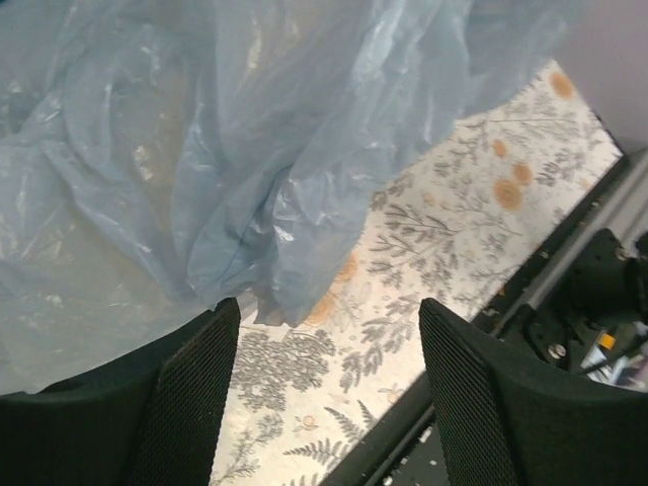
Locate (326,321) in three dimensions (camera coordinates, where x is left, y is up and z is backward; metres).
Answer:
(-0.002, -0.062, -0.346)

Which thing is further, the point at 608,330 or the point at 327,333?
the point at 608,330

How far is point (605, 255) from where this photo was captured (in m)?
0.480

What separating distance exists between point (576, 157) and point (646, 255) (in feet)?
0.669

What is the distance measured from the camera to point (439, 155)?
44.3cm

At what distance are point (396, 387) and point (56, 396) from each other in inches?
12.54

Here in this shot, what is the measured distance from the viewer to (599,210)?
1.702 feet

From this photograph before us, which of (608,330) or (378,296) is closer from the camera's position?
(378,296)

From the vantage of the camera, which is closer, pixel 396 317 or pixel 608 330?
pixel 396 317

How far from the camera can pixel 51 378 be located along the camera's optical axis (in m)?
0.266

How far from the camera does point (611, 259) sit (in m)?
0.481

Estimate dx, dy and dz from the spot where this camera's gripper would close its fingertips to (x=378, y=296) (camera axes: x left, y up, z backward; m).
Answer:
(-0.044, -0.025, -0.221)

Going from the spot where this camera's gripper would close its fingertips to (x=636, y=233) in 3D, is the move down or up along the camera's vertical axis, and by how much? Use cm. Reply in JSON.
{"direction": "up", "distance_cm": 3.3}

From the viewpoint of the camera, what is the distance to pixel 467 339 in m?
0.103

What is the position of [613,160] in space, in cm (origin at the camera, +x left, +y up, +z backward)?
(-38.3, 10.9, -56.1)

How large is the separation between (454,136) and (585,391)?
16.79 inches

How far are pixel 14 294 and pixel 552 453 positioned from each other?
29.2cm

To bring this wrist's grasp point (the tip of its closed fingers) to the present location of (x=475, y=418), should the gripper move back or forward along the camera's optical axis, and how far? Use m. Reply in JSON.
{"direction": "back", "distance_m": 0.056}

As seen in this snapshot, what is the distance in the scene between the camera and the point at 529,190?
1.576 ft

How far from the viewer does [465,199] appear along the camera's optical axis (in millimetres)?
440

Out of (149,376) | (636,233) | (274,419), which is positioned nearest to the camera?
(149,376)

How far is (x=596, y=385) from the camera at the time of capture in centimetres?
7.4

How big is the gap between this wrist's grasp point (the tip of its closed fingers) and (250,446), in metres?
0.198

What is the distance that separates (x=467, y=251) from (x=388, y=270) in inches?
3.71

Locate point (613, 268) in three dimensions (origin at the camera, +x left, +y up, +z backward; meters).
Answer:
(-0.286, -0.025, -0.417)

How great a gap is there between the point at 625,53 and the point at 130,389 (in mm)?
714

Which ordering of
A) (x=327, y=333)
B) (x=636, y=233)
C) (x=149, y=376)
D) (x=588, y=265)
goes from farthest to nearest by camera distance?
(x=636, y=233) > (x=588, y=265) > (x=327, y=333) > (x=149, y=376)
